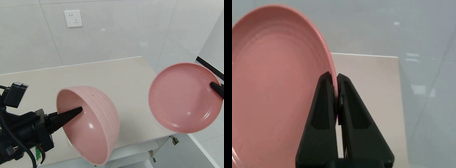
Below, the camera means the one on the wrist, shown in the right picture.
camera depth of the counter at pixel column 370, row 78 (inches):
24
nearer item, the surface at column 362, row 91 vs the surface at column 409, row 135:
surface at column 362, row 91
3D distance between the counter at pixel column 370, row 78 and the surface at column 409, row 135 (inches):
23
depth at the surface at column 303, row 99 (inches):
6
